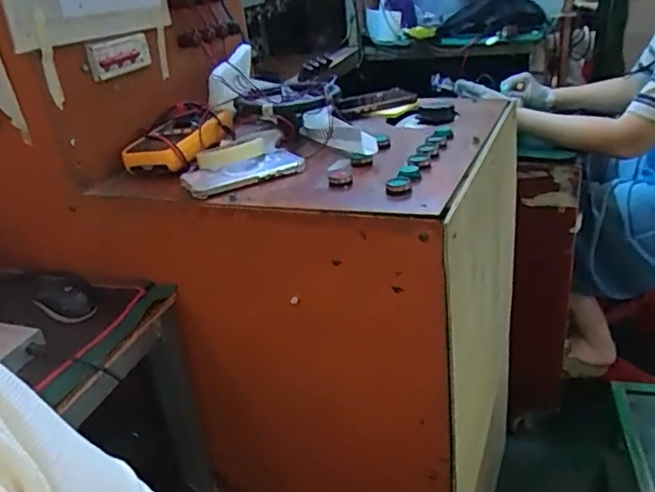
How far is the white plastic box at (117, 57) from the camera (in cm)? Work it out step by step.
Edges: (88, 63), (149, 51)
Real size ~ 8.9 cm
Size in pixels = sqrt((149 - 88)**2 + (63 - 51)**2) = 62 px
Focal length ~ 580 px
Depth = focal length * real size / size in pixels = 580 * 8.9 / 62 = 83.3 cm
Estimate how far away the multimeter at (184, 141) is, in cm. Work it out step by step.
Edges: (128, 172), (211, 110)
Real size ~ 15.4 cm
Size in pixels = sqrt((211 - 128)**2 + (172 - 110)**2) = 104 px
Depth = focal length * real size / size in pixels = 580 * 15.4 / 104 = 85.9 cm
